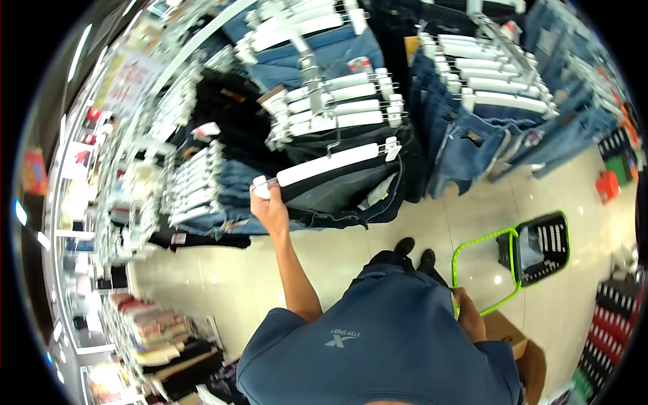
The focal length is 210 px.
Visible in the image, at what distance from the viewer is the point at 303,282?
1.448ft

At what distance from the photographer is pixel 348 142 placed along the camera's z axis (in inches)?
18.81

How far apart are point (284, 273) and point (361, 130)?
351mm

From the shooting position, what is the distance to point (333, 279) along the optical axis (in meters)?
1.644

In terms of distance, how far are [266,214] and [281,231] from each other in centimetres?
4.7

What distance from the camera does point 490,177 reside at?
4.253ft

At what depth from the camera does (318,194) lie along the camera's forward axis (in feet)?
1.559

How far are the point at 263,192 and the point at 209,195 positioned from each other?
283mm

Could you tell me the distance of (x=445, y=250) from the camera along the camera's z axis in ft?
4.602

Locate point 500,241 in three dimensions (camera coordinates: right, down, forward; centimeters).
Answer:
(126.4, 18.2, 119.6)

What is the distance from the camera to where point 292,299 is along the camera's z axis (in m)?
0.421

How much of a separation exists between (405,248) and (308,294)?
1087 mm

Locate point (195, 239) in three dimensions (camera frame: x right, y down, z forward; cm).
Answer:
(-77.7, 12.2, 96.1)

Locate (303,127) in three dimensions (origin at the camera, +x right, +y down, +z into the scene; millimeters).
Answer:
(-70, -201, 426)

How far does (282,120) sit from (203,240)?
91.0cm

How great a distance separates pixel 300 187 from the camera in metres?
0.408

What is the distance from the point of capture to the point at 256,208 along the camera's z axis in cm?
38.1
